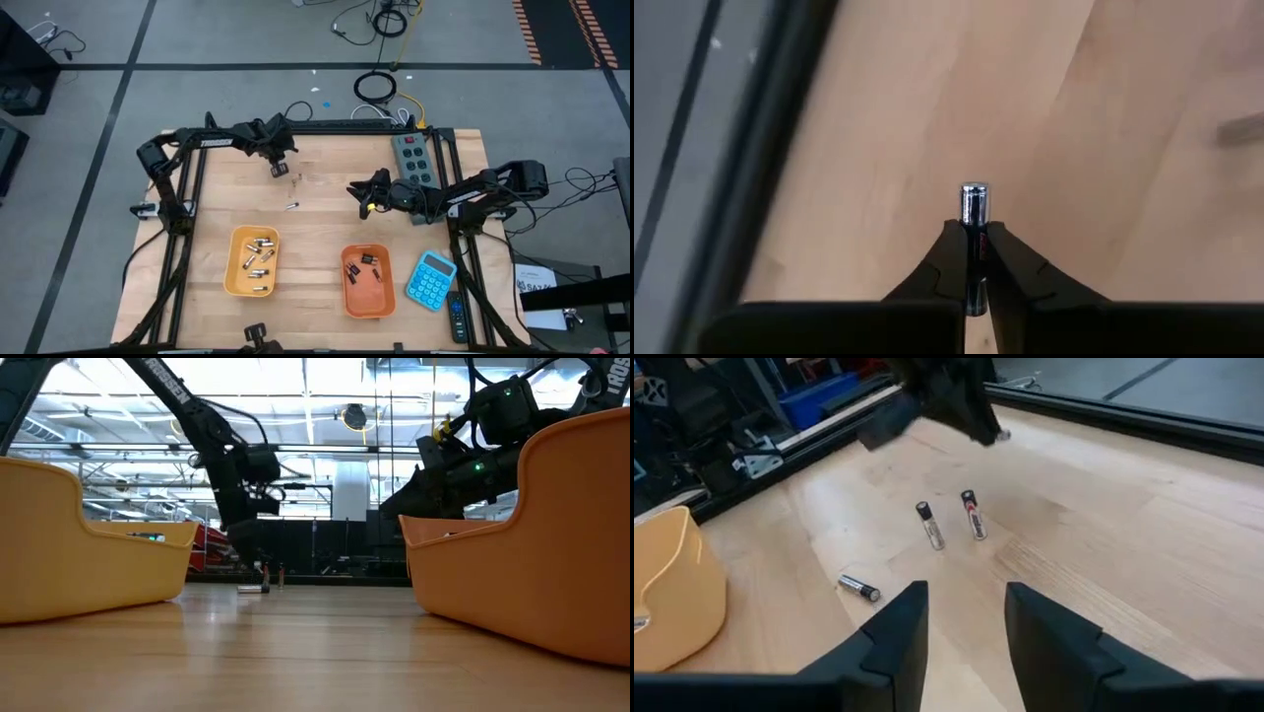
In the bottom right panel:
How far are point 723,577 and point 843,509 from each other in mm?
138

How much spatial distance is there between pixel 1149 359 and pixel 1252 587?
9.001 ft

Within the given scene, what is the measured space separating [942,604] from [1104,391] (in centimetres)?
239.1

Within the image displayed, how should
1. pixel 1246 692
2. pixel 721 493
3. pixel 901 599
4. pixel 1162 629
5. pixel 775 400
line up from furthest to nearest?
1. pixel 775 400
2. pixel 721 493
3. pixel 1162 629
4. pixel 901 599
5. pixel 1246 692

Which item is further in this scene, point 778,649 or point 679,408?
point 679,408

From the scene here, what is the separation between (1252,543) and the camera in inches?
9.28

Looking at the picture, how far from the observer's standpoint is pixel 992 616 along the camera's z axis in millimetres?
252

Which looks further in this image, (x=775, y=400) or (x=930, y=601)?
(x=775, y=400)

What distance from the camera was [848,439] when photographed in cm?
58.0

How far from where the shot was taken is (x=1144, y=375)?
2.29 metres

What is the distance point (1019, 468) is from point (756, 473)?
382 millimetres

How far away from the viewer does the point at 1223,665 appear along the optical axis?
0.19 meters

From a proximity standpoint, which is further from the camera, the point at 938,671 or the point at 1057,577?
the point at 1057,577

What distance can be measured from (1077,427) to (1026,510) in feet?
0.47

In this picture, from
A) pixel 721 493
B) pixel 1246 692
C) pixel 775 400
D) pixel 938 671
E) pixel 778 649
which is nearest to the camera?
pixel 1246 692

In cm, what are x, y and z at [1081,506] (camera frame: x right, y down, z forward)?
(10.4, -2.2, 30.9)

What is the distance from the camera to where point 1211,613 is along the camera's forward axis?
0.21 m

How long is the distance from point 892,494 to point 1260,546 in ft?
1.02

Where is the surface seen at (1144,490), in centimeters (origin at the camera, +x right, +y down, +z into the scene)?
(14.9, -3.4, 30.0)

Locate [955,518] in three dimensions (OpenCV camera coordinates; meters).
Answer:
(0.005, -0.015, 0.348)

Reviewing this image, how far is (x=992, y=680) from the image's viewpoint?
0.22 metres

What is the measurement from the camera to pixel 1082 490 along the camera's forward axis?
0.32 metres

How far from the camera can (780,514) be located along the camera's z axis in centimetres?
46.9
